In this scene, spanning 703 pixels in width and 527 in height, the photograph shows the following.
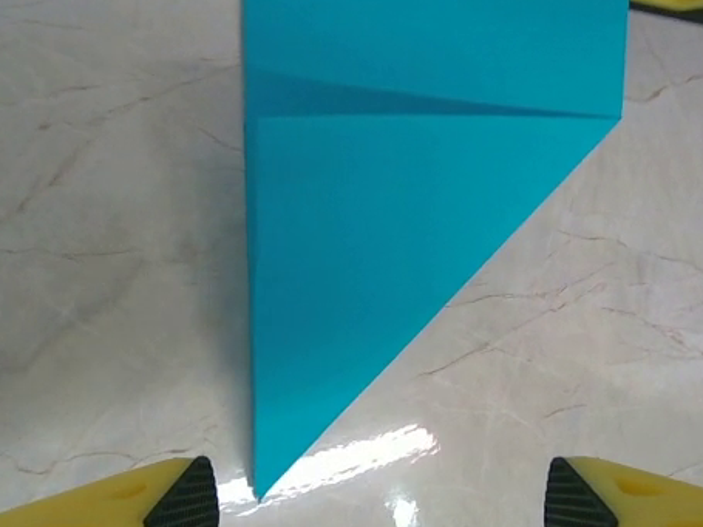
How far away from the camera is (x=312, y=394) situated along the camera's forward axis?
161mm

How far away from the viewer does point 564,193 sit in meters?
0.199

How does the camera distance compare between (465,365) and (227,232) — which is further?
(465,365)

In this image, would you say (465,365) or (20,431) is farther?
(465,365)

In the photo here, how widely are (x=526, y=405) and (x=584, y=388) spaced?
0.026 metres

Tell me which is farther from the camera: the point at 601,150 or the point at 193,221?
the point at 601,150

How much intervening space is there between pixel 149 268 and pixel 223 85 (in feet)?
0.159

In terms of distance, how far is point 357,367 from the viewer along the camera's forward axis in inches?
6.49

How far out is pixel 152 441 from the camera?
0.147 meters

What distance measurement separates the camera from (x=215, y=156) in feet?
0.497

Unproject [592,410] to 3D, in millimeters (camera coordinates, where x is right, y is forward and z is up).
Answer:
(84, 208, -51)

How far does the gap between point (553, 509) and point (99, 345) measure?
0.104 m

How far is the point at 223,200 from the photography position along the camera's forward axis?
153mm

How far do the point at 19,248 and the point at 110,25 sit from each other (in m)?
0.055

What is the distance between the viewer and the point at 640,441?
0.218 m

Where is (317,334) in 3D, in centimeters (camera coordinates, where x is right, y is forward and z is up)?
(-0.9, 16.0, -1.9)

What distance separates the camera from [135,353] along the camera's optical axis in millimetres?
145

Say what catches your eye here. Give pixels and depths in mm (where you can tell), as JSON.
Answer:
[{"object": "tabletop", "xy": [692, 351], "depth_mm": 229}, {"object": "teal paper", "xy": [399, 197]}]
